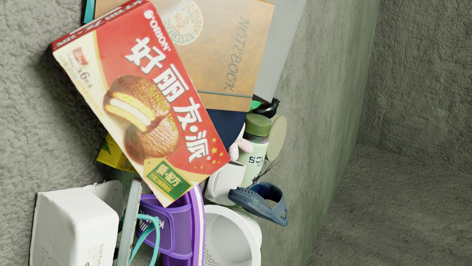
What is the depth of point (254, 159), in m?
0.79
